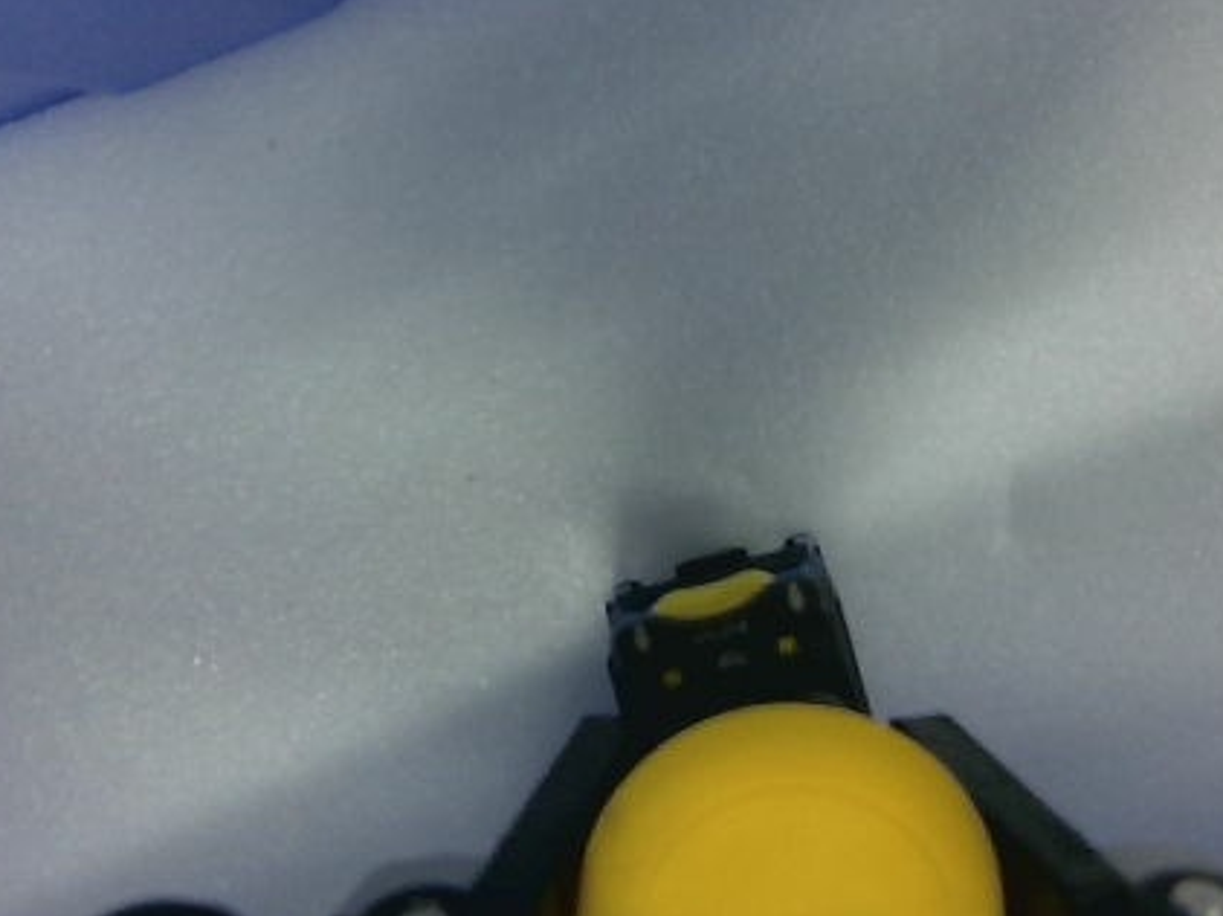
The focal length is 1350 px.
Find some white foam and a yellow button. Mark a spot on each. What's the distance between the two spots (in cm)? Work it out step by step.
White foam: at (957, 178), depth ≈ 18.8 cm
Yellow button: at (789, 847), depth ≈ 12.2 cm
Difference across the image ≈ 7.3 cm
Depth difference = 18.8 - 12.2 = 6.6 cm
Distance = sqrt(difference across the image^2 + depth difference^2) = sqrt(7.3^2 + 6.6^2) = 9.8 cm
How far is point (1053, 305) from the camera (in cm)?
19.1
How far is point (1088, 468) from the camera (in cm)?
19.3
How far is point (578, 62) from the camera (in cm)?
18.4
